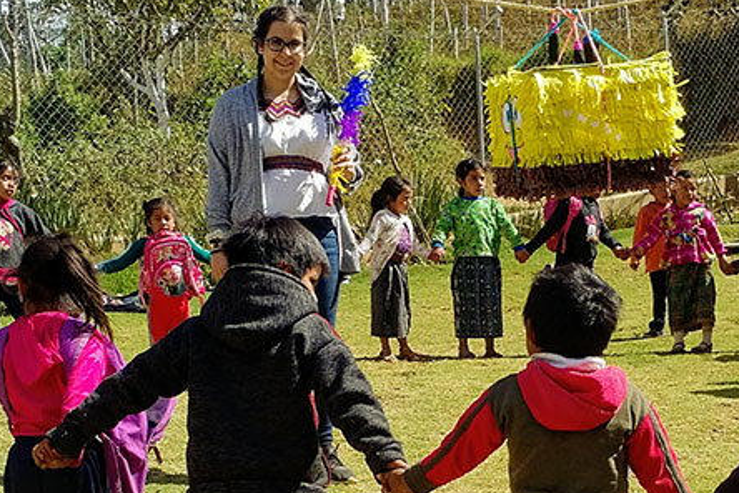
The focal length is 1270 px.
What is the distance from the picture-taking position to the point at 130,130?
1299 cm

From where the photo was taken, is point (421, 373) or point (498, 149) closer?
point (498, 149)

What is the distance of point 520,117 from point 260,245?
1.83 m

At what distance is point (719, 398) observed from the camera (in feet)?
24.4

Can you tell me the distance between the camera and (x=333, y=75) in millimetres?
15908

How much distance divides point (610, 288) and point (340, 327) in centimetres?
826

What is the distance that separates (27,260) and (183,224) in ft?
30.4

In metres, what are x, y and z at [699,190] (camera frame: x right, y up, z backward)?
(4.62, 0.78, -17.71)

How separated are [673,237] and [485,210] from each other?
4.70 feet

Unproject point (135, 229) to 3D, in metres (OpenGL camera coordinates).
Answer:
(-2.34, 0.17, -12.69)

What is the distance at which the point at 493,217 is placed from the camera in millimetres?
9780

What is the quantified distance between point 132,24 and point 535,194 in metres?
8.58

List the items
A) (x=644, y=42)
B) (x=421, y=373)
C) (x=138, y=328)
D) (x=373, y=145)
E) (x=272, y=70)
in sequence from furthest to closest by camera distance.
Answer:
1. (x=644, y=42)
2. (x=373, y=145)
3. (x=138, y=328)
4. (x=421, y=373)
5. (x=272, y=70)

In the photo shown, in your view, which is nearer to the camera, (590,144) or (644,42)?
(590,144)

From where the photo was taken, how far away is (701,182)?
1799 centimetres

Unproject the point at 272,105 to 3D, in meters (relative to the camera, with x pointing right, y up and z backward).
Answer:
(-0.37, 0.54, -4.84)

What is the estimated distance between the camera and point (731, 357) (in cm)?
901

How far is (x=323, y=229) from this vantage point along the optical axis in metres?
5.04

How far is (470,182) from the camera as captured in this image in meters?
9.68

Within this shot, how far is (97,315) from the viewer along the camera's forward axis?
3.81 meters

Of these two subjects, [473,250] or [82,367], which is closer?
[82,367]

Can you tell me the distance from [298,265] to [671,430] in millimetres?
3822

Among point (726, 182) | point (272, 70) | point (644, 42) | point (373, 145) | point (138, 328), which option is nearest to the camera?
point (272, 70)
